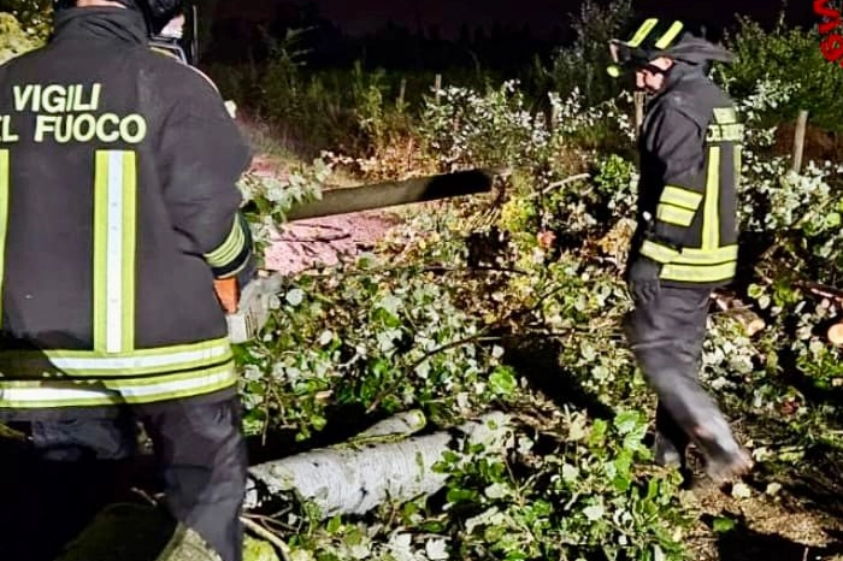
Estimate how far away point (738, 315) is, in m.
5.941
